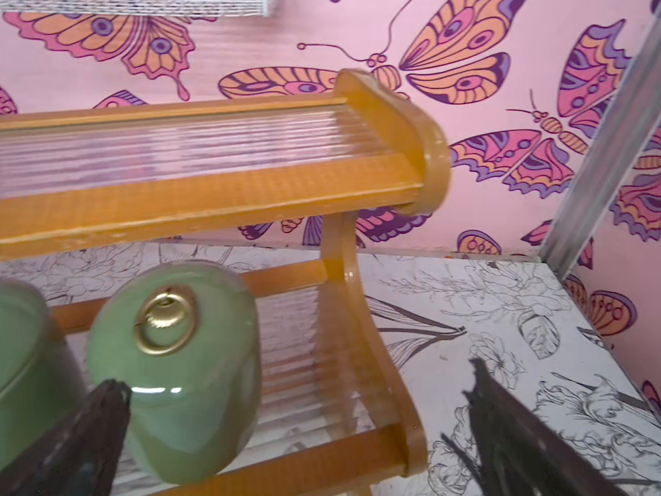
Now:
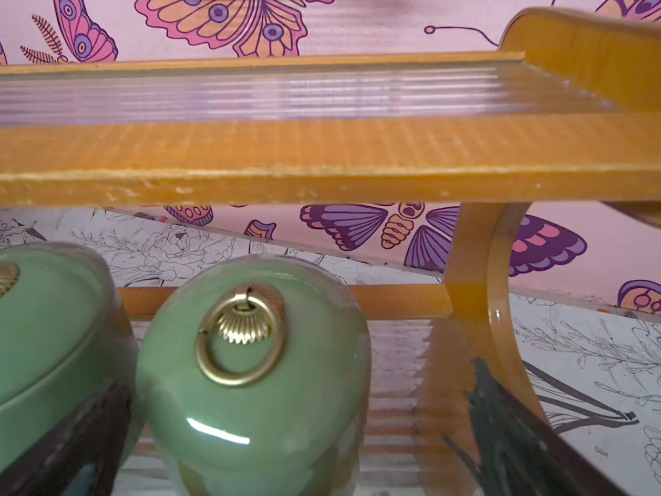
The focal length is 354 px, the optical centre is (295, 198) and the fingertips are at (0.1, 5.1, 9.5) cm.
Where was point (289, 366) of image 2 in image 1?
[201, 334]
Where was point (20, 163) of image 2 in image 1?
out of view
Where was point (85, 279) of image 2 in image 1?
[19, 306]
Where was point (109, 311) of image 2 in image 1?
[50, 329]
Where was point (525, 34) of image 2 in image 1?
[345, 86]
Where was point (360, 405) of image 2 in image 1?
[253, 353]
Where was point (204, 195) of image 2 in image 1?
[132, 235]
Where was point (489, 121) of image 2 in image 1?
[304, 168]
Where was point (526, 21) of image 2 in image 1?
[344, 78]
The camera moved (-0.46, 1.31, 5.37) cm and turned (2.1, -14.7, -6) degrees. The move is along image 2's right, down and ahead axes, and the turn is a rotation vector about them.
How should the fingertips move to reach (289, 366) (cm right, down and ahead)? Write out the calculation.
Match in image 1: (201, 334)
Lens distortion: small
Corrected for the turn = (201, 334) rotated by (-2.1, 14.7, 6) degrees = (279, 338)
Disparity in y = 338 - 366 = -28 px
Pixels from centre = 338 - 198 = 140 px
Depth = (focal length * move down - pixels from centre * move ahead) / disparity = (354 * 1.31 - 140 * 5.37) / (-28) = (463.74 - 751.8) / (-28) = -288.06 / (-28) = 10.3 cm
Right of the camera ≈ -0.2 cm
Down from the camera ≈ 4.6 cm
From the fingertips = (right, down, depth) - fingertips = (-0.2, 4.6, 10.3) - (0.1, 5.1, 9.5) = (-0.3, -0.5, 0.8) cm
Between the fingers? maybe
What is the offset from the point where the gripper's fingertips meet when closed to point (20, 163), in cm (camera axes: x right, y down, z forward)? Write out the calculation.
Match in image 1: out of view, so can't triangulate
Estimated depth ≈ 7.7 cm
Right of the camera = (x - centre x) * depth / focal length = (20 - 295) * 7.7 / 354 = -6.0 cm
Down from the camera = (y - centre y) * depth / focal length = (163 - 198) * 7.7 / 354 = -0.8 cm
From the fingertips = (right, down, depth) - fingertips = (-6.0, -0.8, 7.7) - (0.1, 5.1, 9.5) = (-6.1, -5.9, -1.8) cm
Between the fingers? no
